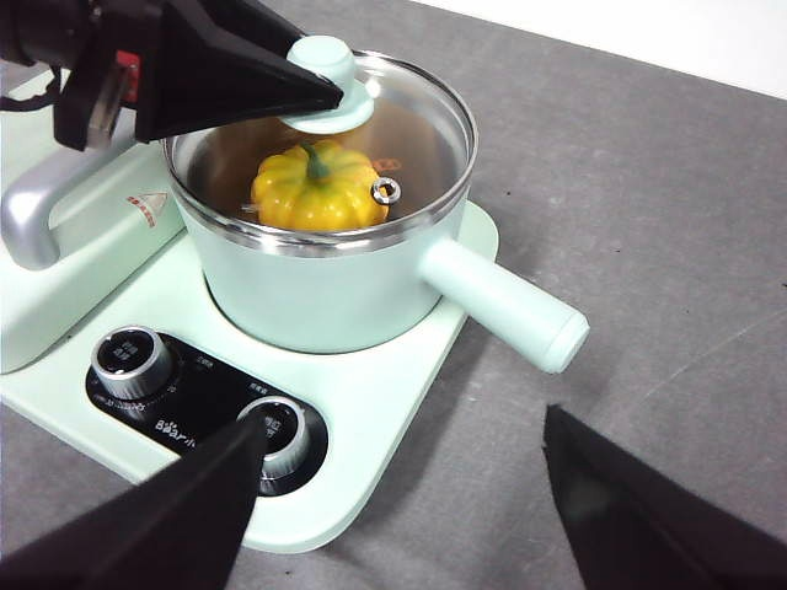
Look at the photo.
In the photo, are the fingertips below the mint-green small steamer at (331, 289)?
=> Yes.
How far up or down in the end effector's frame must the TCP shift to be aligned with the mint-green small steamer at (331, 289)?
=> 22 mm down.
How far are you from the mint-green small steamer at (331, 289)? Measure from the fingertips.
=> 148 mm.
